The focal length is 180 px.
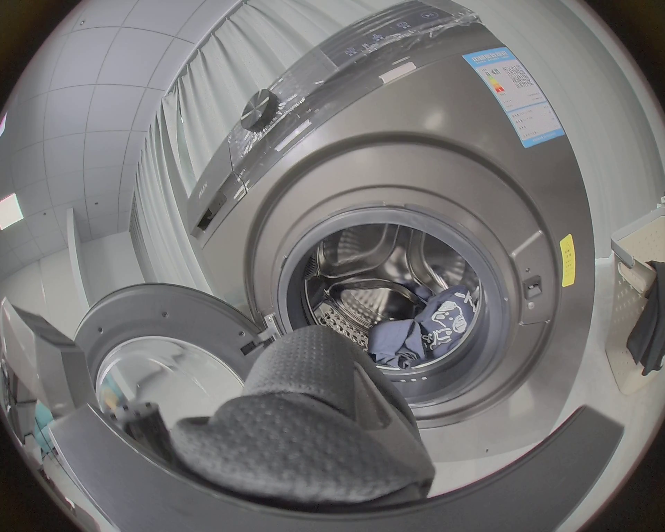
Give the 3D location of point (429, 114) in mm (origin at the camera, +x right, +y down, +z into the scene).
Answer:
(89, -139, 123)

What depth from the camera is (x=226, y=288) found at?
34.0cm

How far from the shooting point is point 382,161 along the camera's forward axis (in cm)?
16.2

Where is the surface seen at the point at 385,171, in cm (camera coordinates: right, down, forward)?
(5.2, -9.5, 16.5)

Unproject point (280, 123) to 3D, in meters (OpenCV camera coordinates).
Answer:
(-0.062, -0.168, 0.175)

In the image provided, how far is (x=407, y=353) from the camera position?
336 millimetres

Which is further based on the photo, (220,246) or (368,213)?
(220,246)

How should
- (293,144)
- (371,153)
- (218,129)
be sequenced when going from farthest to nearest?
(218,129) > (293,144) > (371,153)

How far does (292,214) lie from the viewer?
0.23 meters

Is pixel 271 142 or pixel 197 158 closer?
pixel 271 142

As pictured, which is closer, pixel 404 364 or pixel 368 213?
pixel 368 213

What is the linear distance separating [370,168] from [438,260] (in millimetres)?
351

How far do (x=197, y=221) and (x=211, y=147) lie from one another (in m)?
1.08

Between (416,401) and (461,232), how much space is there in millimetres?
264

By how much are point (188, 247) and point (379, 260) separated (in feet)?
4.20

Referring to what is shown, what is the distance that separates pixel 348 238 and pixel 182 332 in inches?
18.00

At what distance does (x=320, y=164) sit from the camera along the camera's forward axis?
0.616ft

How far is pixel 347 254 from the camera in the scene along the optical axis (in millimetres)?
538

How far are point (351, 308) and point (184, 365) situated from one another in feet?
1.57

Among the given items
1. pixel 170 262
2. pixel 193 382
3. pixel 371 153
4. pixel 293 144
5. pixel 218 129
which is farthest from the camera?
pixel 170 262

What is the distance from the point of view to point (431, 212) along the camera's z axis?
157 millimetres

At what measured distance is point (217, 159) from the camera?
0.24 m

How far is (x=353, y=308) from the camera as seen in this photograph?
585 millimetres
